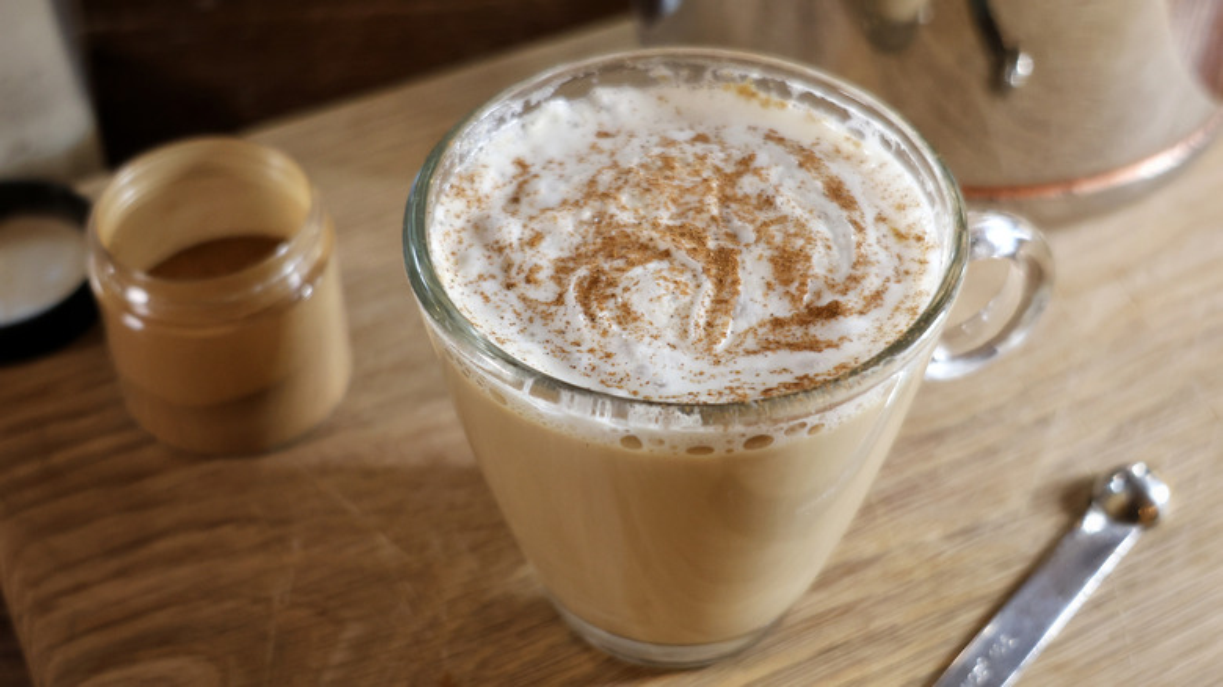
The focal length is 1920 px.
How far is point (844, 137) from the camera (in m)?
0.339
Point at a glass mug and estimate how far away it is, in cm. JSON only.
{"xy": [700, 472], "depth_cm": 29.7}
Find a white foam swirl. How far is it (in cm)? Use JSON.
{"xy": [684, 242], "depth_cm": 31.9}
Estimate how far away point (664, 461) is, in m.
0.294
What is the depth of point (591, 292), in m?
0.310
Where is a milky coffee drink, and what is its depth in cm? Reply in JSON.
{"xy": [682, 342], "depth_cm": 30.2}
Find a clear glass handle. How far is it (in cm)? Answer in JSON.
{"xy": [1004, 303], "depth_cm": 35.1}
